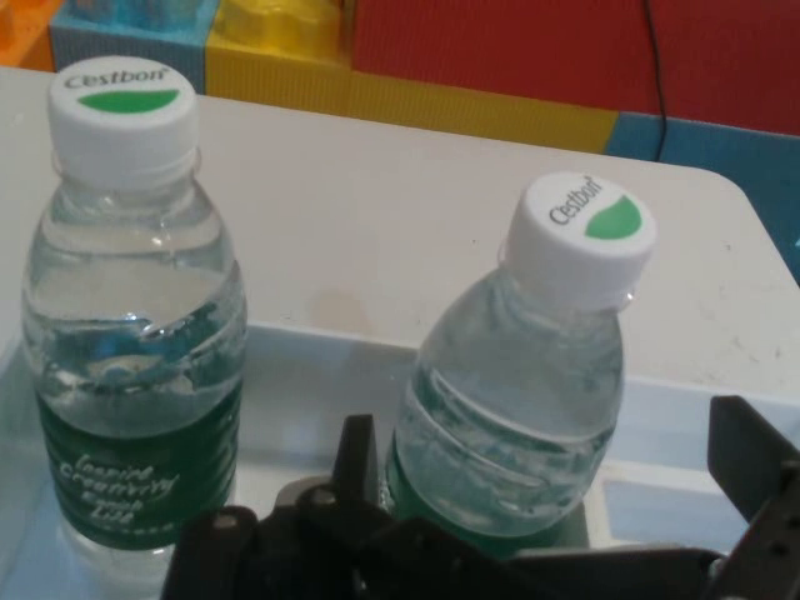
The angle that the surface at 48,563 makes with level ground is 1°.
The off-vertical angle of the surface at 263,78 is 1°.
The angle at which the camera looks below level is 42°.
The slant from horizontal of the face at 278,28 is 71°.
